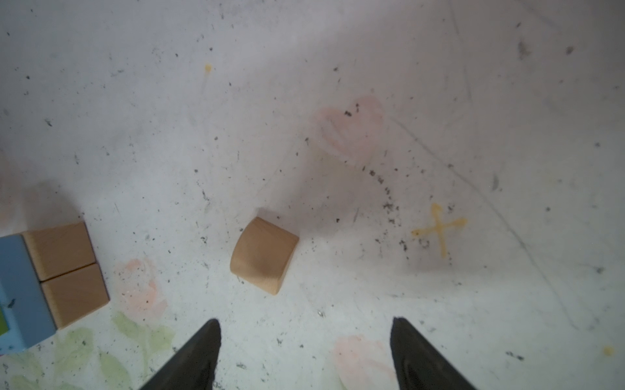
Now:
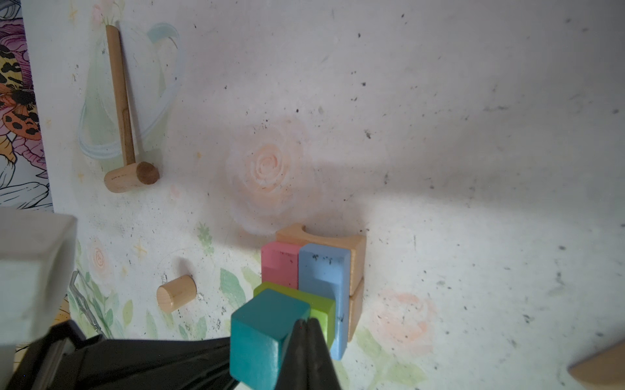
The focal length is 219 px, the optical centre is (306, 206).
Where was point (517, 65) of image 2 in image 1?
[114, 34]
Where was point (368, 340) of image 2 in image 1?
[125, 322]
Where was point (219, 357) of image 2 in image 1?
moved
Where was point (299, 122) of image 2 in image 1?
out of view
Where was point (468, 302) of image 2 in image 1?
[168, 245]
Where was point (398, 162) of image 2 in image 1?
[78, 140]
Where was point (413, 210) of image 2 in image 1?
[105, 180]
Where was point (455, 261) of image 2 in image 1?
[147, 213]
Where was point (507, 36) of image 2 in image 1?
[99, 12]
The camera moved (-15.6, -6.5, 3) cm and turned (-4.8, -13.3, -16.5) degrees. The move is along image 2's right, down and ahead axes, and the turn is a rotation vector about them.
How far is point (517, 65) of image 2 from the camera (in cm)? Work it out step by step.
Same point in image 1: (114, 34)
Lens distortion: small, but non-square pixels can throw off triangulation
Estimated depth: about 11.1 cm
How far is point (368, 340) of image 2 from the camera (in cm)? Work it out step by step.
Same point in image 1: (125, 322)
Lens distortion: small, but non-square pixels can throw off triangulation
Estimated depth: about 16.7 cm
